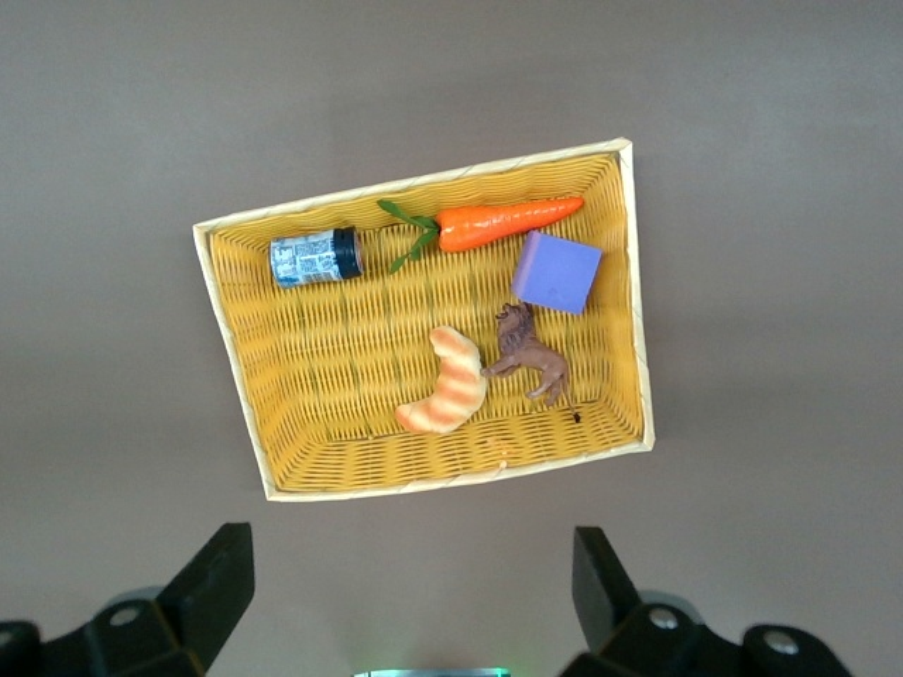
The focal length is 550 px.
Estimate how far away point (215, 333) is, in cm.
56.8
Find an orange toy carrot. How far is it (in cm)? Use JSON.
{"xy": [508, 220], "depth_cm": 50.9}
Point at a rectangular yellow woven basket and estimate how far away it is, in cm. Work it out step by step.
Location: (241, 340)
Endpoints: (234, 372), (639, 292)
Size in pixels = √((639 - 234)² + (372 - 292)²) = 413 px
Actual size ≈ 38.3 cm
Depth = focal length × actual size / size in pixels = 550 × 38.3 / 413 = 51.0 cm
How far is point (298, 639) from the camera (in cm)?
65.5
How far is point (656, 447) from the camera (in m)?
0.596
